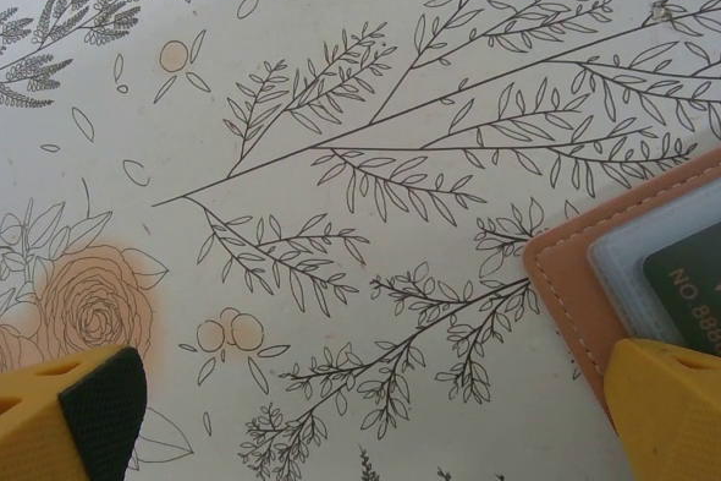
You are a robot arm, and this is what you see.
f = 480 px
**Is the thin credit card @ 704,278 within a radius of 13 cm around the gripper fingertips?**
yes

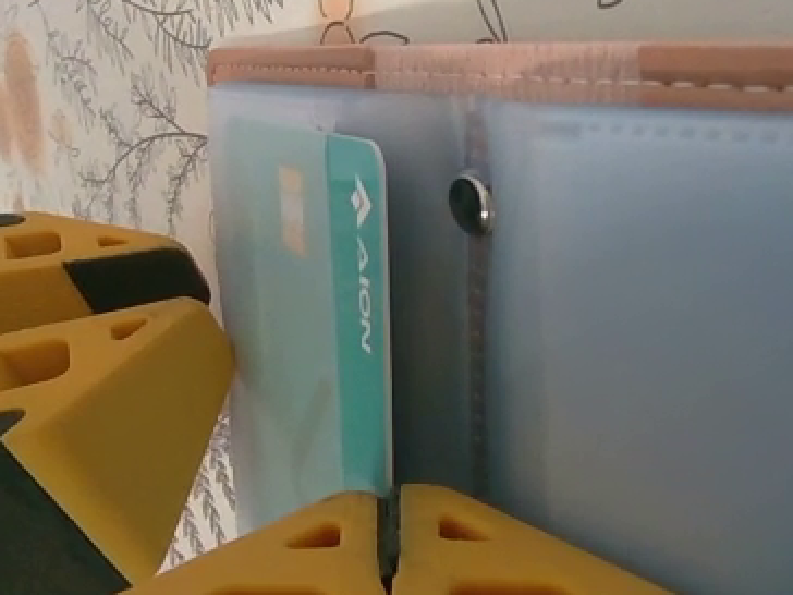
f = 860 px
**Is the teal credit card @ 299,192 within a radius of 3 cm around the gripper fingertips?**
no

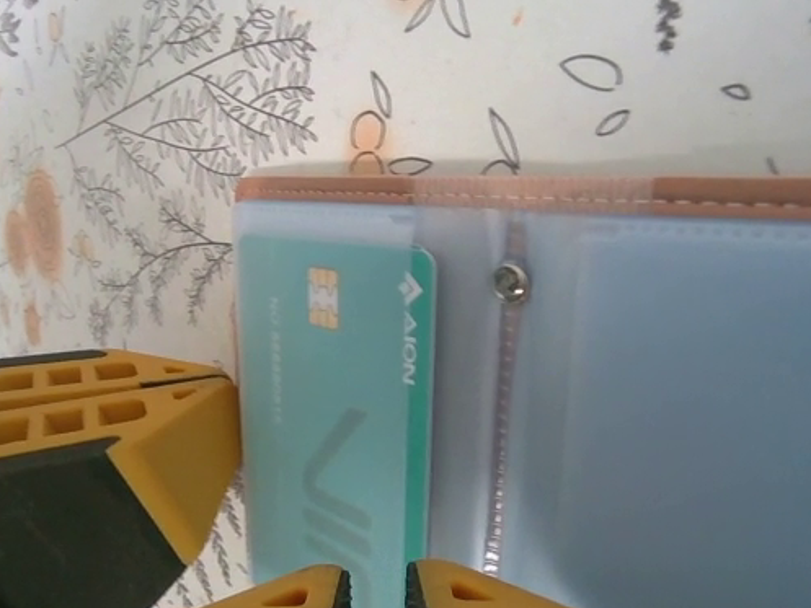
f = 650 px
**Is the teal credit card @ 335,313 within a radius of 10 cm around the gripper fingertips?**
yes

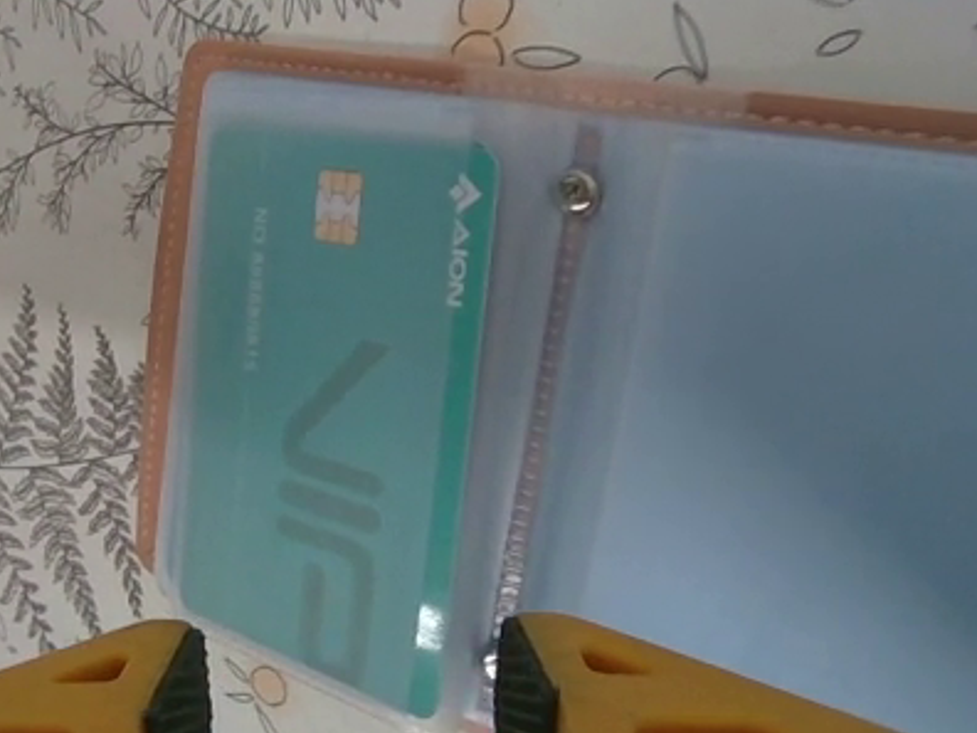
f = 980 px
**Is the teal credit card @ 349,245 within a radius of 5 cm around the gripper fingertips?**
no

